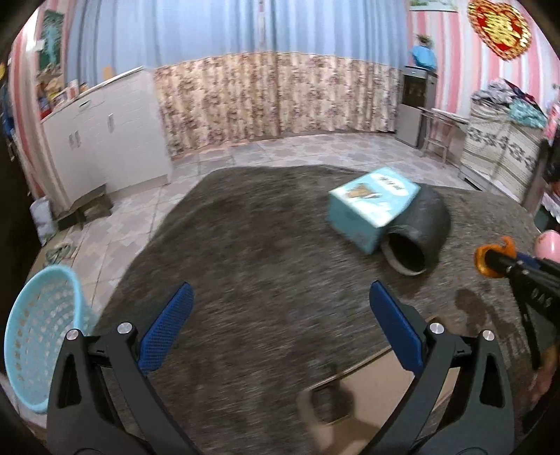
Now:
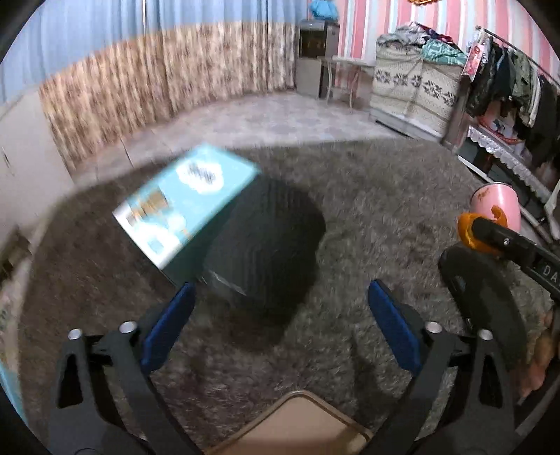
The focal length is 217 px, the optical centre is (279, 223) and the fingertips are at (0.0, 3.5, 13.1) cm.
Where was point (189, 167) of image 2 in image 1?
[380, 177]
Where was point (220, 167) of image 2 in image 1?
[400, 181]
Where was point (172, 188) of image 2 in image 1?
[373, 186]
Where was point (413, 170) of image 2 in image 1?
[499, 217]
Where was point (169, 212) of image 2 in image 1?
[377, 198]
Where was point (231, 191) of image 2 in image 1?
[410, 196]
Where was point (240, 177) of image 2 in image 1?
[413, 192]
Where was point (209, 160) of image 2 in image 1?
[391, 177]
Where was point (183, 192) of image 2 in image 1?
[382, 190]
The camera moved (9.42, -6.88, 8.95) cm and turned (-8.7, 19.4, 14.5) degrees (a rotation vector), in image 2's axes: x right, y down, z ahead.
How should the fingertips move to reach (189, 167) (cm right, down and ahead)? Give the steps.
In image 1: (380, 177)
Lens distortion: too large to triangulate
Estimated depth ≈ 16.8 cm
Right of the camera ≈ -7.6 cm
Down from the camera ≈ -4.7 cm
Offset = (right, down, depth) - fingertips = (-7.6, -4.7, 16.8) - (0.0, 3.5, 13.1) = (-7.6, -8.2, 3.7) cm
Between the fingers? no
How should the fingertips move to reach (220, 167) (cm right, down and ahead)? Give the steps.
In image 1: (400, 181)
Lens distortion: too large to triangulate
Estimated depth ≈ 16.9 cm
Right of the camera ≈ -4.8 cm
Down from the camera ≈ -4.6 cm
Offset = (right, down, depth) - fingertips = (-4.8, -4.6, 16.9) - (0.0, 3.5, 13.1) = (-4.8, -8.1, 3.8) cm
Between the fingers? no
